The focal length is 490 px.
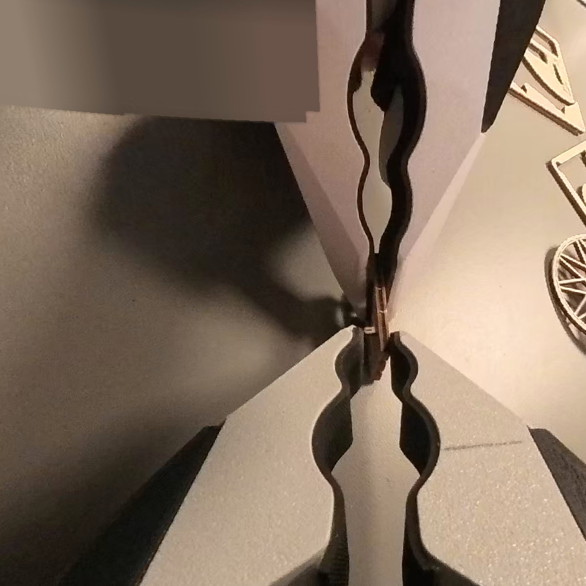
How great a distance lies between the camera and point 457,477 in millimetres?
77

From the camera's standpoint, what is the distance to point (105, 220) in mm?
154

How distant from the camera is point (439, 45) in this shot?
0.14 m

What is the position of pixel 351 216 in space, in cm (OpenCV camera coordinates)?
(1.9, -2.1, 15.1)

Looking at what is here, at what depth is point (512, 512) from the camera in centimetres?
6.8

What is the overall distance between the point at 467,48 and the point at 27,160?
0.12 metres

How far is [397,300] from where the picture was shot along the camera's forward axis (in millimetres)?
163

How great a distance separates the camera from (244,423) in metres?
0.10

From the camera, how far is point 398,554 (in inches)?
5.43

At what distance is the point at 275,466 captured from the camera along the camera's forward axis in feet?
0.28

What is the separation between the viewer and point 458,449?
8.3 cm

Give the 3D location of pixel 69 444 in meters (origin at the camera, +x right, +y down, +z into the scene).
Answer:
(-0.050, 0.036, 0.121)

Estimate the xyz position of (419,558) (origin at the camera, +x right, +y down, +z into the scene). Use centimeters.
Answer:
(1.8, 3.8, 6.4)
